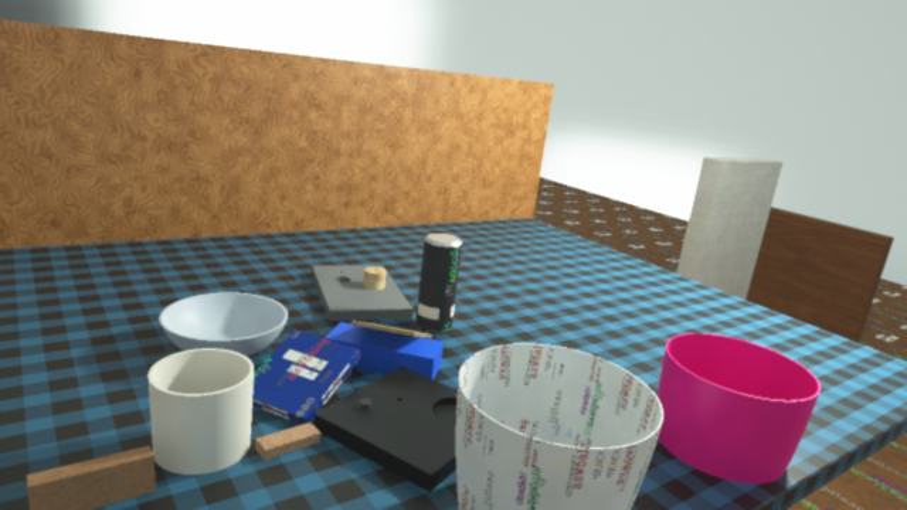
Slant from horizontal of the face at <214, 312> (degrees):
55 degrees
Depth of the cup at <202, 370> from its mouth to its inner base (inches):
3.0 in
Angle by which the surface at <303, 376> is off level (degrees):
21 degrees
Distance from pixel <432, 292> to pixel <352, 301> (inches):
5.3 in
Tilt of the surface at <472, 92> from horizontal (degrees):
90 degrees
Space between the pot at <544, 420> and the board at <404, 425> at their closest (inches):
0.6 in
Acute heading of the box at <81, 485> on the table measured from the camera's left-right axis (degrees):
36 degrees
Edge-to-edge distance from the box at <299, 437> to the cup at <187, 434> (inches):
0.2 in
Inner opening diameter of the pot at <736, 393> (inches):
5.8 in
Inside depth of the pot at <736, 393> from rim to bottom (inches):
3.5 in
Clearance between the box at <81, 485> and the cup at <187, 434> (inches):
0.6 in
